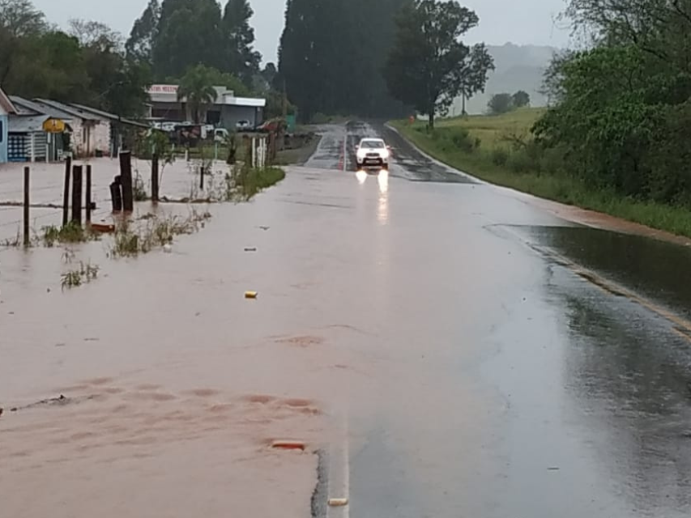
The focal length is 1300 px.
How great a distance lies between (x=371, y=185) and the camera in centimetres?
4752

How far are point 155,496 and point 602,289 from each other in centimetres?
1091

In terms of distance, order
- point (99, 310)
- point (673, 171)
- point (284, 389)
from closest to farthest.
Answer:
point (284, 389)
point (99, 310)
point (673, 171)

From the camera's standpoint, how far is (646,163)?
37.3m

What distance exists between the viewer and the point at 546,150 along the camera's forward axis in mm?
53474

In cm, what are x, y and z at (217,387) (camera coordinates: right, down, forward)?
(-100, 100, 1008)

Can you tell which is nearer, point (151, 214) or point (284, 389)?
point (284, 389)

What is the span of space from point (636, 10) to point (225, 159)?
1520 inches

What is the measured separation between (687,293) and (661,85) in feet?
69.9

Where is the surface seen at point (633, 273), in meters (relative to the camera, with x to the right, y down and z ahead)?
(4.25, 0.22, 19.17)

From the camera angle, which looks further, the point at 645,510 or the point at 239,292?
the point at 239,292

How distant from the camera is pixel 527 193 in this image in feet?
151

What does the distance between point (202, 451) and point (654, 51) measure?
107 feet

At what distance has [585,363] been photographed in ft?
36.7

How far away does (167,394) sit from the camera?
977cm

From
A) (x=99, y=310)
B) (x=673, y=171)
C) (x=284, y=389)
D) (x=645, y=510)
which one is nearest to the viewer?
(x=645, y=510)

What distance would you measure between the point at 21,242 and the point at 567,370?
43.7ft

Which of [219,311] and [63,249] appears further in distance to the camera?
[63,249]

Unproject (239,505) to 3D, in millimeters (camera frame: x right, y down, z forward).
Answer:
(-563, 1309, 6851)

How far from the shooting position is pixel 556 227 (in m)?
29.3

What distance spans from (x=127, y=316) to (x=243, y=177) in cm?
2931

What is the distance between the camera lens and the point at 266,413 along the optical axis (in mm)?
9201

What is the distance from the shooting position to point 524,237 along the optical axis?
25773mm
